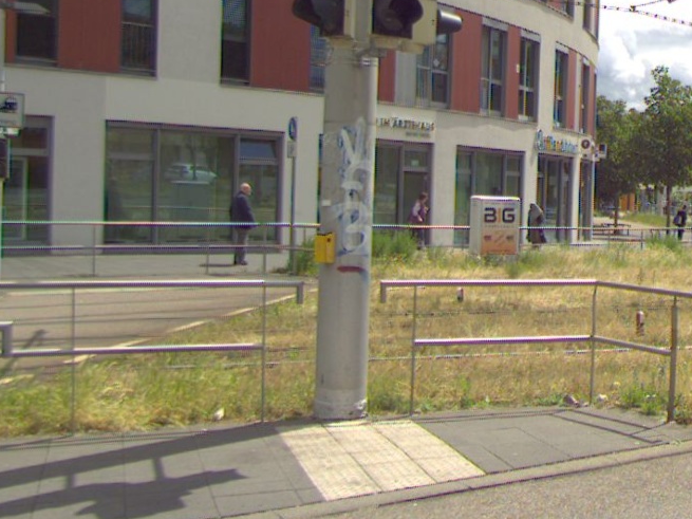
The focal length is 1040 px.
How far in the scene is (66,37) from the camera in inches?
935

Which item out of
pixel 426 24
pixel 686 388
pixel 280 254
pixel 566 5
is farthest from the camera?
pixel 566 5

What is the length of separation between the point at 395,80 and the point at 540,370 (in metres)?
21.3

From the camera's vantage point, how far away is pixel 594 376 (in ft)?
26.4

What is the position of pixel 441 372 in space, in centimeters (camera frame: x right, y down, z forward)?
(80, 89, 870)

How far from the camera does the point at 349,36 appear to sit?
7.15 metres

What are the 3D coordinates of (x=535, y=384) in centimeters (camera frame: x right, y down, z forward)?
(144, 93, 794)

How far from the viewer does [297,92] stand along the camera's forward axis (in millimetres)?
26947

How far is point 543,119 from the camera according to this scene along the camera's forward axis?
3615cm

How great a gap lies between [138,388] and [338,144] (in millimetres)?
2221

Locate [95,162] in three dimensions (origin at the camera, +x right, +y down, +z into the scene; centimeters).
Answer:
(-517, -203, 2428)

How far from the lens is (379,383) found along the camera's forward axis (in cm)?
803

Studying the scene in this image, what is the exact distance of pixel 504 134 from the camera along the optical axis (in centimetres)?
3351

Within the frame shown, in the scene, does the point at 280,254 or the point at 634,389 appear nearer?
the point at 634,389

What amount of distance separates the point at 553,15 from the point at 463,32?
6701 millimetres

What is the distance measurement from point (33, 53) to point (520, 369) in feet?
57.6

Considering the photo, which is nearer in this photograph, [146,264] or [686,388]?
[686,388]

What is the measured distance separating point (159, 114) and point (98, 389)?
696 inches

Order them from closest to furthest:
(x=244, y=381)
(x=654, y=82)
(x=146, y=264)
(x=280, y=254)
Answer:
(x=244, y=381)
(x=146, y=264)
(x=280, y=254)
(x=654, y=82)

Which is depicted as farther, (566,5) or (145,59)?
(566,5)

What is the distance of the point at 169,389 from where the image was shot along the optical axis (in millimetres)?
7649

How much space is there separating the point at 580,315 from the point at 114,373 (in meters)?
5.39

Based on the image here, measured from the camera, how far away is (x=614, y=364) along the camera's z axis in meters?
8.04
